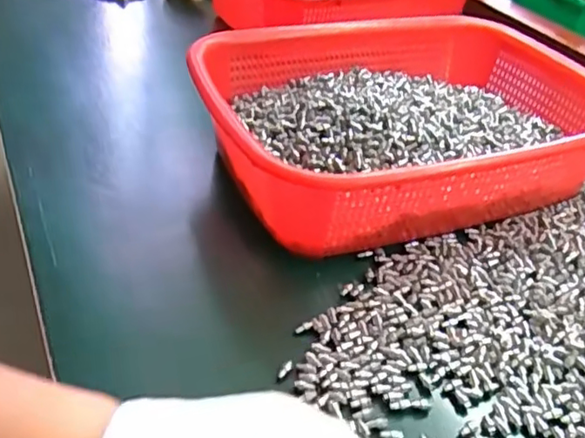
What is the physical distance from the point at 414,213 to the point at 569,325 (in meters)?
0.10

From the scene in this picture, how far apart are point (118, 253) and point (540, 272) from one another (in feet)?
2.58

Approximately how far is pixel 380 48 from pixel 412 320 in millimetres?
268

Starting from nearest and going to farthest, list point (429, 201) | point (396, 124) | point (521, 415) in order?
point (521, 415)
point (429, 201)
point (396, 124)

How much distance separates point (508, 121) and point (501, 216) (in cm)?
10.4

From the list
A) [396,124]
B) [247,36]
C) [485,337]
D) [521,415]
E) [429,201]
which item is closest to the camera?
[521,415]

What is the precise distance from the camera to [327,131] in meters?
0.40

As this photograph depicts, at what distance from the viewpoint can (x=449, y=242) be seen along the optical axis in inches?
15.16

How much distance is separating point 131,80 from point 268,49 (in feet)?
1.76

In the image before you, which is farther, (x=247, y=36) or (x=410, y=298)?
(x=247, y=36)

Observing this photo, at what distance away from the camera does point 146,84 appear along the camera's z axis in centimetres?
94.2

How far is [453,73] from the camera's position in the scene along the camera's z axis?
532 millimetres

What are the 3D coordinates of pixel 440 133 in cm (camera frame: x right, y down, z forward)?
(10.4, -6.0, 42.2)

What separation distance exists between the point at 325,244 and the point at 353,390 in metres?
0.09

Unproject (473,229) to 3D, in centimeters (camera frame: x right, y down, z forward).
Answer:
(11.8, 0.7, 39.5)

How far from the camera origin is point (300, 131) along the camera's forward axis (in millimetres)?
409

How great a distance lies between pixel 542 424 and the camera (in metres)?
0.29

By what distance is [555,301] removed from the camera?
1.143 ft

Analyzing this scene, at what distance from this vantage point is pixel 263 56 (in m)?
0.46

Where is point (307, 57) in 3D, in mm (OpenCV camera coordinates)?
(12, -129, 482)

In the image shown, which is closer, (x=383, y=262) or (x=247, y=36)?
(x=383, y=262)

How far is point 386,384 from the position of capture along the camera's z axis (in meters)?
0.30

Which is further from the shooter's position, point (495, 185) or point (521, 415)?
point (495, 185)
